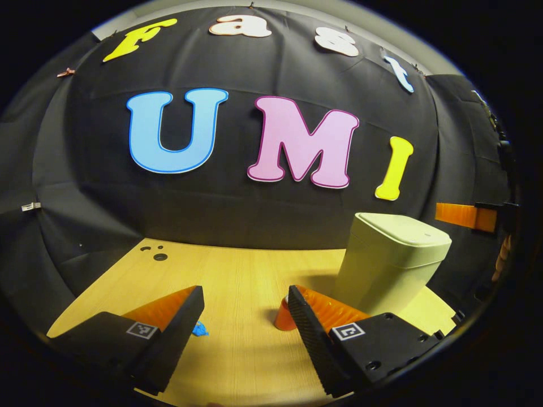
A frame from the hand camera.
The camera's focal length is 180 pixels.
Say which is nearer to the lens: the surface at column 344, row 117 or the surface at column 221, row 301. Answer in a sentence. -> Checking the surface at column 344, row 117 against the surface at column 221, row 301, the one with less depth is the surface at column 221, row 301.
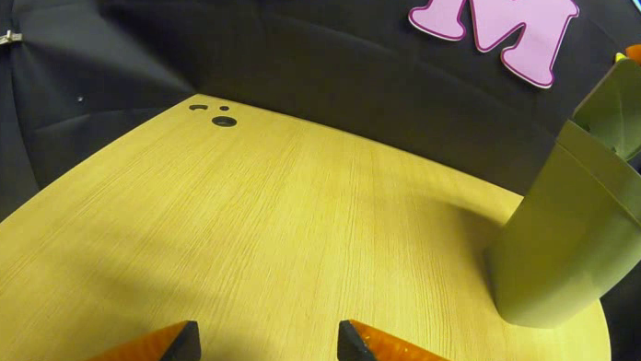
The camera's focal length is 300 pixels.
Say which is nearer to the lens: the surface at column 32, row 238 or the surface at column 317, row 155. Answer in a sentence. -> Checking the surface at column 32, row 238 against the surface at column 317, row 155, the one with less depth is the surface at column 32, row 238.
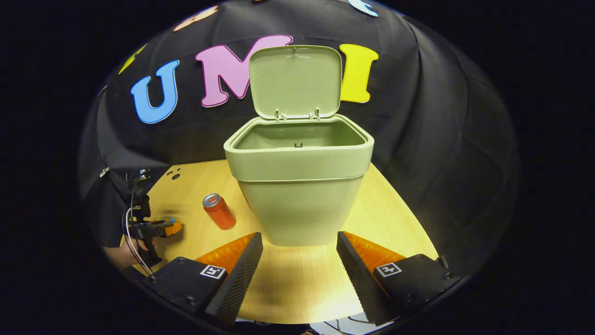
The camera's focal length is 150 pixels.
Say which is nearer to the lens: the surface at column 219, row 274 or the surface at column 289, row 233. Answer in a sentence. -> Checking the surface at column 219, row 274 against the surface at column 289, row 233, the one with less depth is the surface at column 219, row 274.
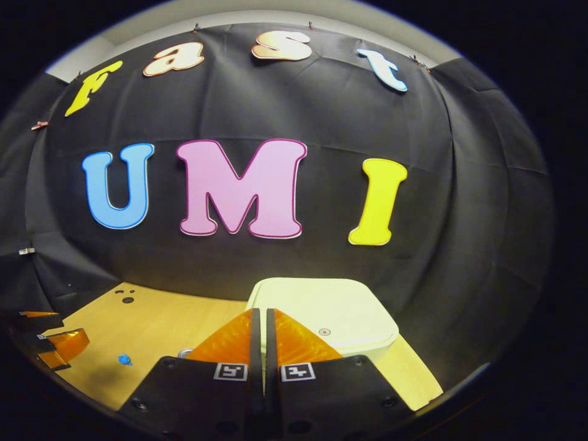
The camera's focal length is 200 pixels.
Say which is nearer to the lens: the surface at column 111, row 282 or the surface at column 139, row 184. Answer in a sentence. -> Checking the surface at column 111, row 282 against the surface at column 139, row 184, the one with less depth is the surface at column 139, row 184.
